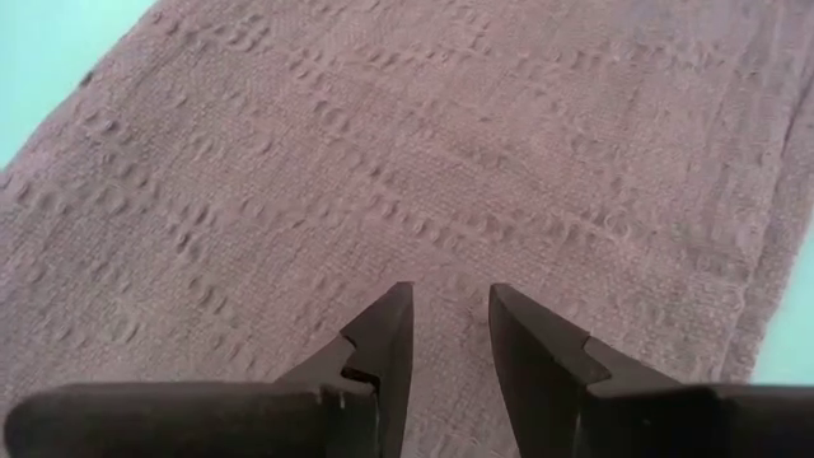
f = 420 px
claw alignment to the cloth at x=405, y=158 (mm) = left by 13; up by 28
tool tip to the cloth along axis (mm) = 49
